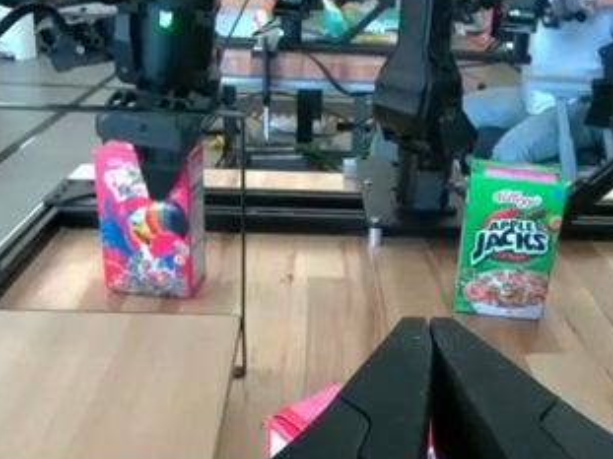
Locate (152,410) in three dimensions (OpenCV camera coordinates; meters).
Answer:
(-0.080, 0.096, 0.347)

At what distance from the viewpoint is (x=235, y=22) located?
5.790 feet

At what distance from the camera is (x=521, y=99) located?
73.44 inches

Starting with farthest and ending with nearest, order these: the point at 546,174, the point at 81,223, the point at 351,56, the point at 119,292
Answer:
1. the point at 351,56
2. the point at 81,223
3. the point at 119,292
4. the point at 546,174

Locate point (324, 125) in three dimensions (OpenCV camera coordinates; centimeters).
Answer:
(9.2, -49.7, 306.1)

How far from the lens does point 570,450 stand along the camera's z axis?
0.06m

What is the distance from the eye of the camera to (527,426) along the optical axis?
65 millimetres

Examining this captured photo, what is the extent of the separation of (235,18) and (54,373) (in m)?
1.57

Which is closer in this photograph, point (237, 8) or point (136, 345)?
point (136, 345)

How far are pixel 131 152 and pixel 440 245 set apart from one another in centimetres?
31.0

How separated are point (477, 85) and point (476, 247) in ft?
5.09

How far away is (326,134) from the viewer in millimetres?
2975

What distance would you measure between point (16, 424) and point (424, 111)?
1.335 feet

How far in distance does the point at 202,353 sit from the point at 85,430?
0.265 feet

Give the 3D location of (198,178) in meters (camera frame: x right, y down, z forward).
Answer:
(-0.083, -0.040, 0.512)

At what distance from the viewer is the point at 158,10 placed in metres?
0.42

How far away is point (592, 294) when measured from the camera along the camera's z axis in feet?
1.81

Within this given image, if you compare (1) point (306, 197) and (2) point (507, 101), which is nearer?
(1) point (306, 197)

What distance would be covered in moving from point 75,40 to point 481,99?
1.63 meters

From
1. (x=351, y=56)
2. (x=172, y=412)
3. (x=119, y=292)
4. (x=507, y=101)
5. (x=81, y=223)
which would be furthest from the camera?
(x=507, y=101)

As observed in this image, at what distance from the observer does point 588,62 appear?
1776 mm

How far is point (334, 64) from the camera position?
163.3 cm

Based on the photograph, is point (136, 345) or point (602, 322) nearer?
point (136, 345)
